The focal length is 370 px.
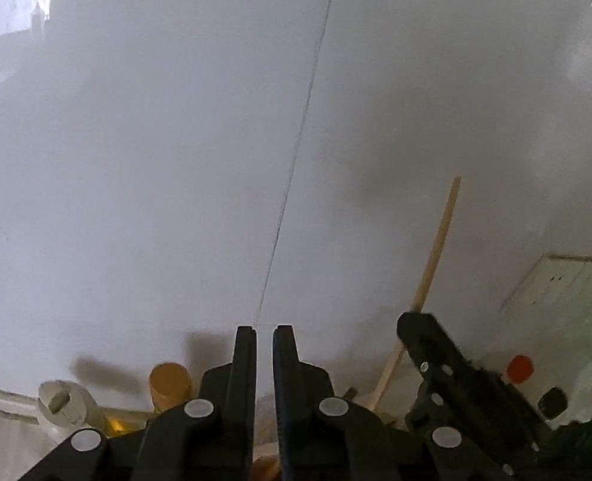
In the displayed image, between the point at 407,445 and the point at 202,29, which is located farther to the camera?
the point at 202,29

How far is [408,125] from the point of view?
17.6 centimetres

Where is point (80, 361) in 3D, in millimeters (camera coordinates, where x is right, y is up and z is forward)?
(-199, -114, 284)

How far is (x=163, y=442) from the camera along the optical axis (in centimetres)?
6.3

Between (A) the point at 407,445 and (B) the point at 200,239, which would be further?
(B) the point at 200,239

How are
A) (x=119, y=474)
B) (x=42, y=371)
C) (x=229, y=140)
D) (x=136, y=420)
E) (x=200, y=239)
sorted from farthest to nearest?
(x=136, y=420) → (x=42, y=371) → (x=200, y=239) → (x=229, y=140) → (x=119, y=474)

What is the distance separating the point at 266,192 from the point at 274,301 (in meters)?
0.094

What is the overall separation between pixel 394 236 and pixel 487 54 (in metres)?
0.126

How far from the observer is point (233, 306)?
254mm

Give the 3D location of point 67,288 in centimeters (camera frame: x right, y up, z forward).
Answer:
(-16.0, -3.4, 21.9)

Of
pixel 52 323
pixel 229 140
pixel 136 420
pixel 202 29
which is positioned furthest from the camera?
pixel 136 420

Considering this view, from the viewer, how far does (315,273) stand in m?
0.242

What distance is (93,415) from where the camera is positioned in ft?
0.843

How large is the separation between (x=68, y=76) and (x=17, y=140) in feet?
0.158

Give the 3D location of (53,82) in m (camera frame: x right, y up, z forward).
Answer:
(-0.109, 0.073, 0.128)

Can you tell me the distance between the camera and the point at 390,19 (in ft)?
0.447

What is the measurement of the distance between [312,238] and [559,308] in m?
0.351

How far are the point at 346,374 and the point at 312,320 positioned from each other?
0.109 metres

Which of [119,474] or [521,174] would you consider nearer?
[119,474]

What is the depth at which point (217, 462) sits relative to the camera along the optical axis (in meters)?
0.065

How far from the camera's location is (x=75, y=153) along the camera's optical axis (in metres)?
0.155

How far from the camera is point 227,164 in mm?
177

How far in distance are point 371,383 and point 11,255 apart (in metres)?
0.363
